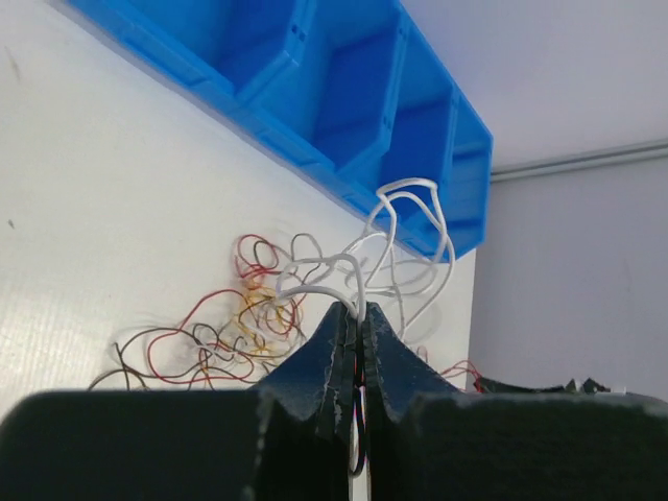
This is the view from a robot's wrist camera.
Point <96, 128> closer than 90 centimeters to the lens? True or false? True
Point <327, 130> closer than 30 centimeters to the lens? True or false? False
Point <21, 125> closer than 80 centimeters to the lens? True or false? True
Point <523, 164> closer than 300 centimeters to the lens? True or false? True
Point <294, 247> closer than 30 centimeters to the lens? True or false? False
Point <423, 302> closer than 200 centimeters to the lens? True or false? True
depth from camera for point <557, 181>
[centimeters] Approximately 96.2 centimeters
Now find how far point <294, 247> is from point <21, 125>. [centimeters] Approximately 29.7 centimeters
